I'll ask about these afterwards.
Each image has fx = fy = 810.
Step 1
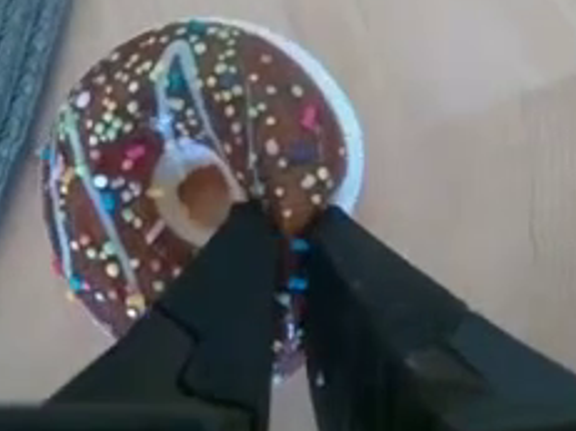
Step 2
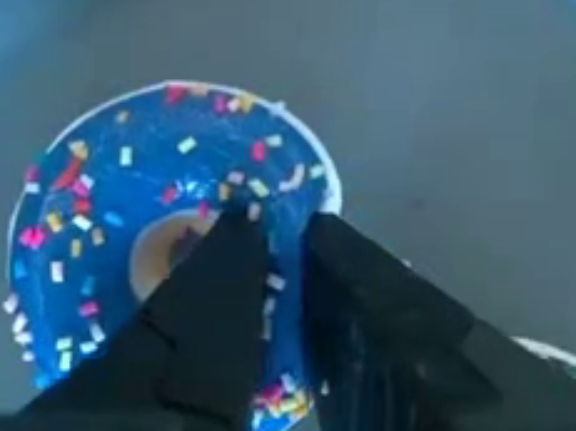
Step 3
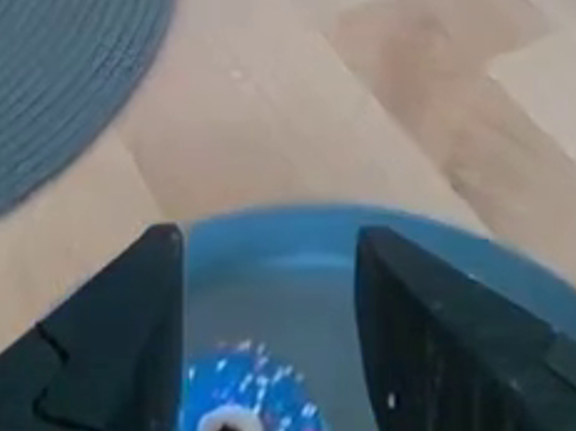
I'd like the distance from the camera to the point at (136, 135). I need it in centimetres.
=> 27.7
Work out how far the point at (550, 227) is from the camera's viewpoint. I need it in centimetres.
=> 27.6
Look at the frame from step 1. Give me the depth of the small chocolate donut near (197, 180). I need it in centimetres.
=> 10.9
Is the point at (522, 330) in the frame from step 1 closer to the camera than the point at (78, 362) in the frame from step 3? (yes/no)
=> no
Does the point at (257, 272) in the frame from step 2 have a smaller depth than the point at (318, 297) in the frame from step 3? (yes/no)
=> yes
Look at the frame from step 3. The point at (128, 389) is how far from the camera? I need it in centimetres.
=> 6.3
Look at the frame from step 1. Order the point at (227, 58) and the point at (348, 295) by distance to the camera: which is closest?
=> point at (348, 295)
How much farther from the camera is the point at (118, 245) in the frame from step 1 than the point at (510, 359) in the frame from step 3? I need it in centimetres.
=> 4.1
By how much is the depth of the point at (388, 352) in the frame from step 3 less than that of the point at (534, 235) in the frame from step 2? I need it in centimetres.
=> 4.2
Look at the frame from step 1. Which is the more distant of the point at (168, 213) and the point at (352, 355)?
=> point at (168, 213)
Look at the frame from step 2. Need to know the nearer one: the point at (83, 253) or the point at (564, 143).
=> point at (83, 253)
